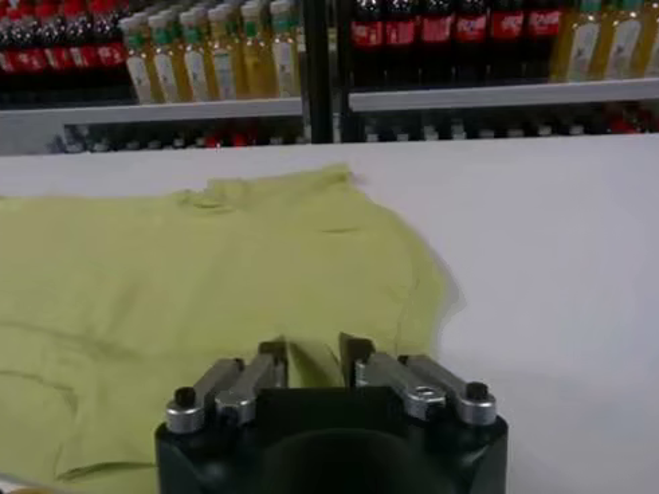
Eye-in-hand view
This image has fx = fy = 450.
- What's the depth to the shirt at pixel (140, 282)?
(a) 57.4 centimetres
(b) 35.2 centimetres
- b
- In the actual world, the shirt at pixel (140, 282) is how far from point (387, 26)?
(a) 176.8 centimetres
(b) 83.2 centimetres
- b
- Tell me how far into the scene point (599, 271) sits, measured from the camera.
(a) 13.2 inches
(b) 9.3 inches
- a
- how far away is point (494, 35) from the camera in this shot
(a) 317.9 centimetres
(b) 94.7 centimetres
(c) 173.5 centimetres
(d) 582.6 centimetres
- b
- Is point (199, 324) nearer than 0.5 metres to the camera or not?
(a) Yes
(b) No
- a
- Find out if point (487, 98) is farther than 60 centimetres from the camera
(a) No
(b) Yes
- b
